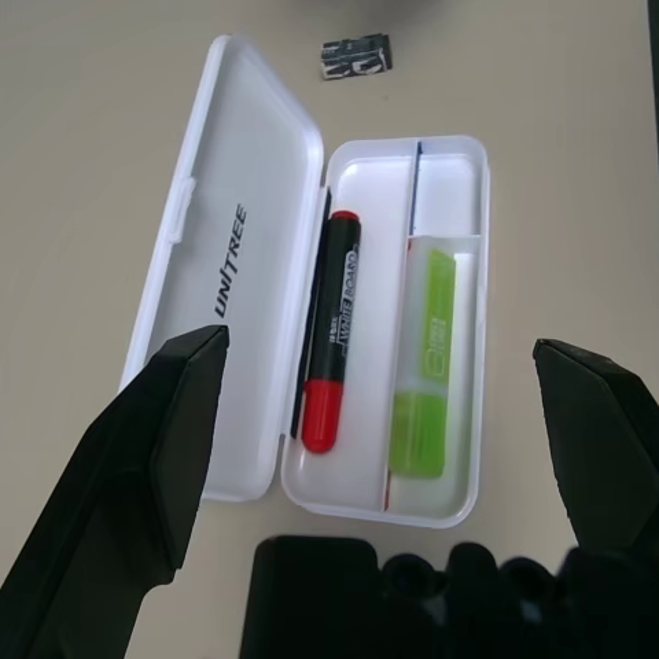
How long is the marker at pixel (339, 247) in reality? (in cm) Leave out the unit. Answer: 12.5
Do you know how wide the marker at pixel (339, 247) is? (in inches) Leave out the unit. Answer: 0.7
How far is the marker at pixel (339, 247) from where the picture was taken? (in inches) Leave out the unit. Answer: 11.0
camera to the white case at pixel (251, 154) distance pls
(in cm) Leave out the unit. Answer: 25.6
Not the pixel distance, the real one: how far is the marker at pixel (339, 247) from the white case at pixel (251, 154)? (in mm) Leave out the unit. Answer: 63
